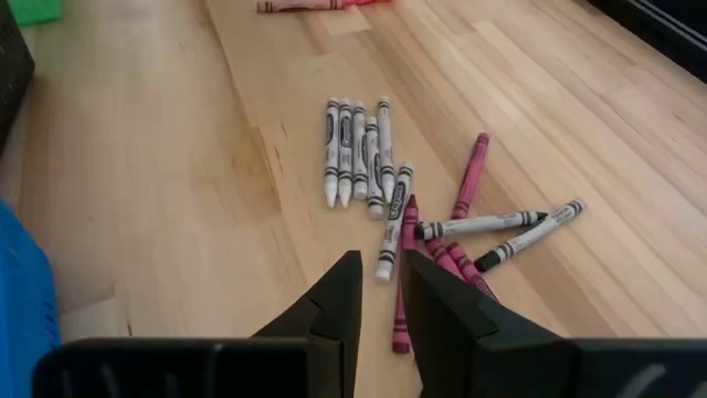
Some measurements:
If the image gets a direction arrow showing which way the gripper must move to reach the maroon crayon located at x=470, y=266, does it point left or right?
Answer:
right
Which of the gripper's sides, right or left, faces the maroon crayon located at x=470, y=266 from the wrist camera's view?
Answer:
right
